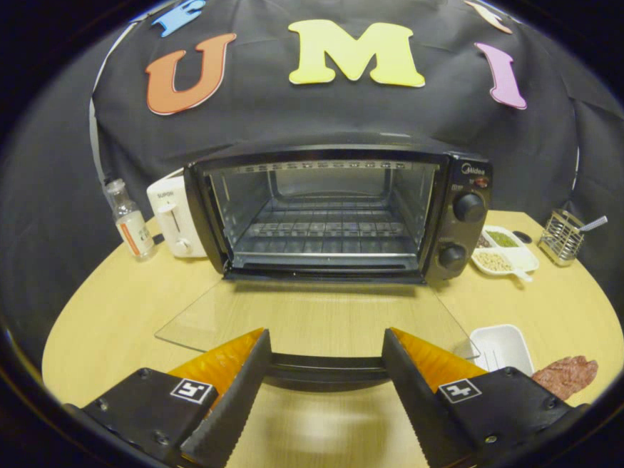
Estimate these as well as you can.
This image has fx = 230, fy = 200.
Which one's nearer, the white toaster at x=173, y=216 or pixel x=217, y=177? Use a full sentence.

In this photo, of the white toaster at x=173, y=216 and pixel x=217, y=177, the one closer to the camera is pixel x=217, y=177.

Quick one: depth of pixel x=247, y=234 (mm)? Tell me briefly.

The depth at pixel x=247, y=234 is 347 mm.

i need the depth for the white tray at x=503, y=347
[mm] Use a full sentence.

The distance from the camera to the white tray at x=503, y=347 is 154 mm.

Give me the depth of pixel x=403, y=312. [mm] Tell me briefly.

The camera is separated from pixel x=403, y=312 by 256 mm.

